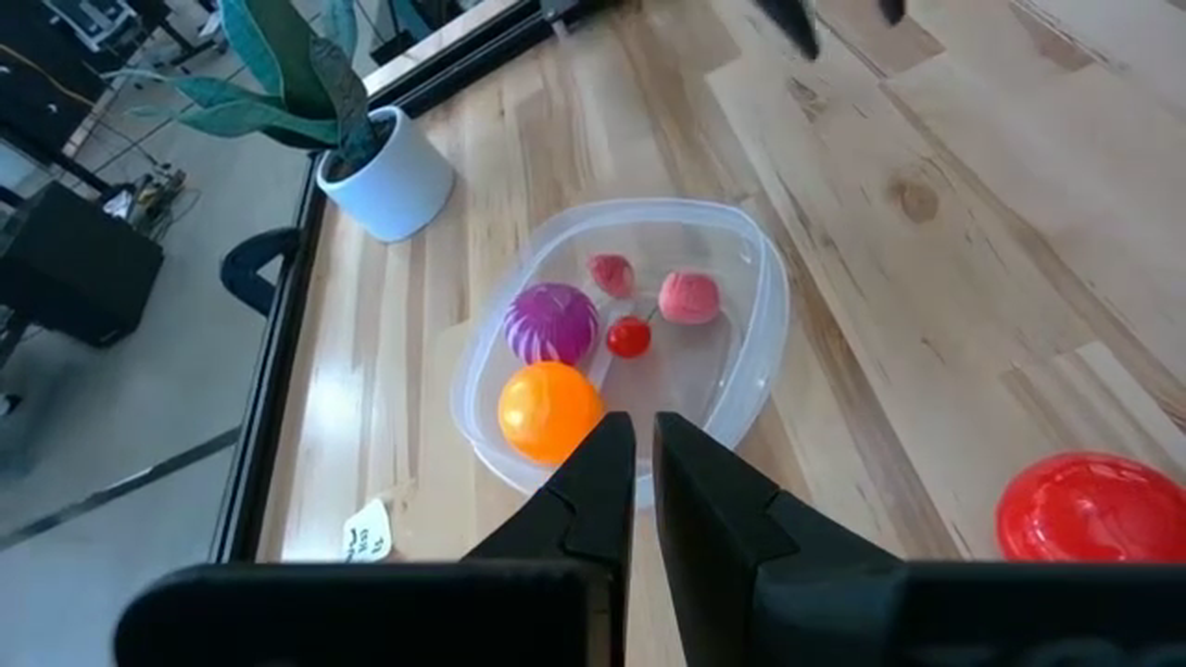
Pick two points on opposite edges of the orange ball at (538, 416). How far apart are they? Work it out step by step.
Real size ≈ 5.0 cm
Endpoints: (514, 445), (579, 371)
Size in the image = √((579 − 514)² + (445 − 371)²) = 98 px
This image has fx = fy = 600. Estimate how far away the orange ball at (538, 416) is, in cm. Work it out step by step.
Depth = focal length × real size / size in the image = 600 × 5.0 / 98 = 30.6 cm
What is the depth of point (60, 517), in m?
2.36
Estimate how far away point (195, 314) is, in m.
2.77
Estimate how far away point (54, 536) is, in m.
2.30
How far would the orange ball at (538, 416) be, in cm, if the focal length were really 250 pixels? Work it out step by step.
Depth = focal length × real size / size in the image = 250 × 5.0 / 98 = 12.8 cm
